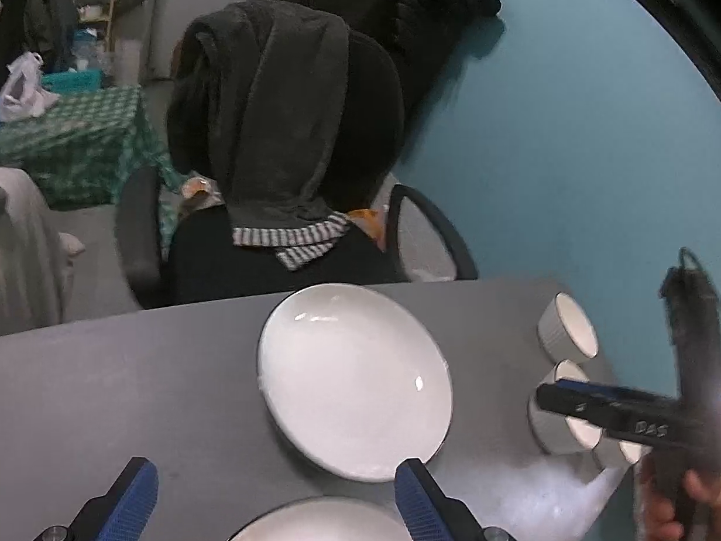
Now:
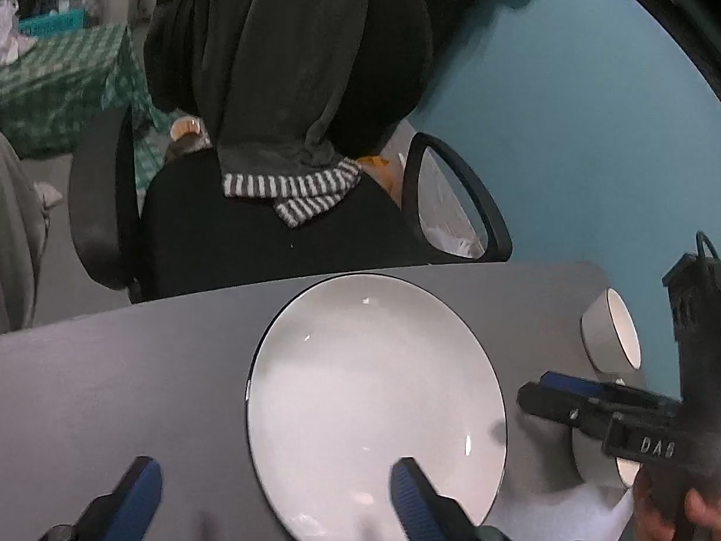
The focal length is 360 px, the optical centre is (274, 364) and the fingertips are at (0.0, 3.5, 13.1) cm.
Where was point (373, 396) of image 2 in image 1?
[348, 383]
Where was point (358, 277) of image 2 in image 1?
[333, 286]
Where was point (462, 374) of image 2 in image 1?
[417, 358]
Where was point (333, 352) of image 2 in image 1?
[315, 348]
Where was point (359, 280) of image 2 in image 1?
[334, 288]
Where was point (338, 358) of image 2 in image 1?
[320, 353]
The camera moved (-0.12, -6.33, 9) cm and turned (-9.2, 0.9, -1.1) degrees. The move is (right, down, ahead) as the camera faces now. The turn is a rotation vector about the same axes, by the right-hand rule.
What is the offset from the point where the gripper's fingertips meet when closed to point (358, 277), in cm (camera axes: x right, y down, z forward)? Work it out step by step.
Same point in image 1: (333, 286)
Lens distortion: small
Without the rotation = (333, 286) rotated by (9.2, -0.9, 1.1) degrees = (332, 224)
Shift in y = 224 - 277 = -53 px
Pixels from centre = 224 - 364 = -140 px
Depth = (focal length * move down - pixels from centre * move ahead) / shift = (360 * (-6.33) - (-140) * 9) / (-53) = (-2278.8 - (-1260)) / (-53) = -1018.8 / (-53) = 19.2 cm
Right of the camera: about 4.6 cm
Down from the camera: about -4.8 cm
Offset = (right, down, depth) - fingertips = (4.6, -4.8, 19.2) - (0.0, 3.5, 13.1) = (4.6, -8.3, 6.1) cm
Between the fingers? no
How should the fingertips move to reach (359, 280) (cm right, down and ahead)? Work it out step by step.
Same point in image 1: (334, 288)
Lens distortion: small
Without the rotation = (334, 288) rotated by (9.2, -0.9, 1.1) degrees = (333, 226)
Shift in y = 226 - 280 = -54 px
Pixels from centre = 226 - 364 = -138 px
Depth = (focal length * move down - pixels from centre * move ahead) / shift = (360 * (-6.33) - (-138) * 9) / (-54) = (-2278.8 - (-1242)) / (-54) = -1036.8 / (-54) = 19.2 cm
Right of the camera: about 4.7 cm
Down from the camera: about -4.7 cm
Offset = (right, down, depth) - fingertips = (4.7, -4.7, 19.2) - (0.0, 3.5, 13.1) = (4.7, -8.2, 6.1) cm
Between the fingers? no
